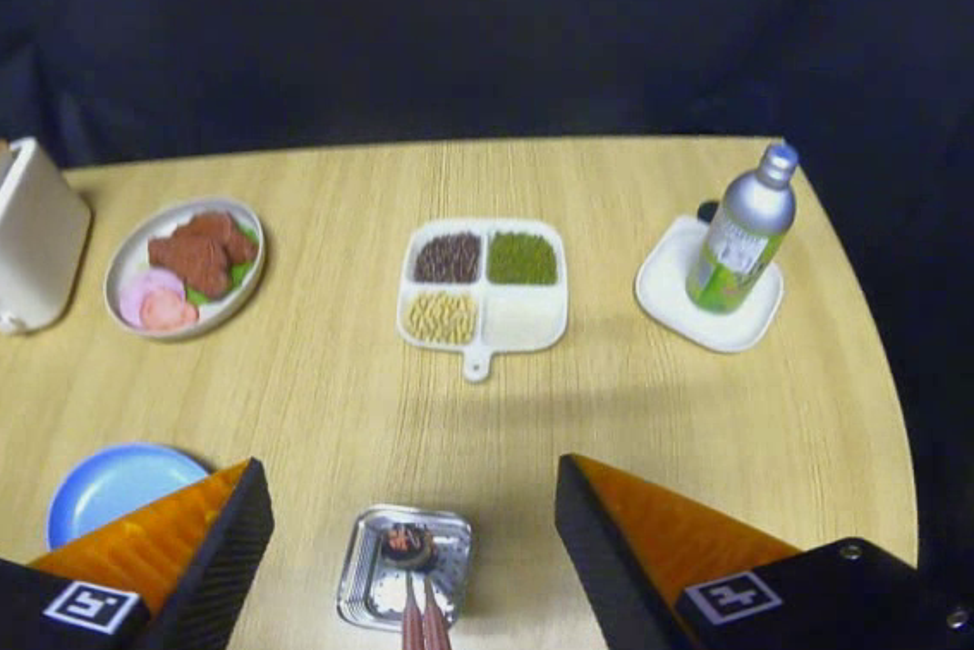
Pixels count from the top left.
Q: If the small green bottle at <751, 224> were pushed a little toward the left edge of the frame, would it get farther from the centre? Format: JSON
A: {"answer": "no"}
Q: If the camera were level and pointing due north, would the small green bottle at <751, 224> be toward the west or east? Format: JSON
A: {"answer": "east"}
